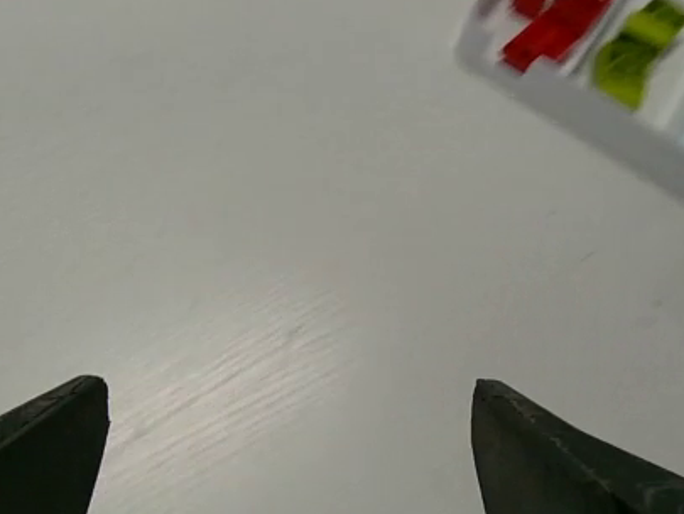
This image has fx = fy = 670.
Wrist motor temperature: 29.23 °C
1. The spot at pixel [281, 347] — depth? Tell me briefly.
The spot at pixel [281, 347] is at a depth of 0.382m.
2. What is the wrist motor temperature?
The wrist motor temperature is 29.23 °C.
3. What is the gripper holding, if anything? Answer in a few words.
Nothing, it's empty
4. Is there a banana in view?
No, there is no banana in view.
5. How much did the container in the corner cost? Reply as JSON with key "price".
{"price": "can't tell from the photo"}
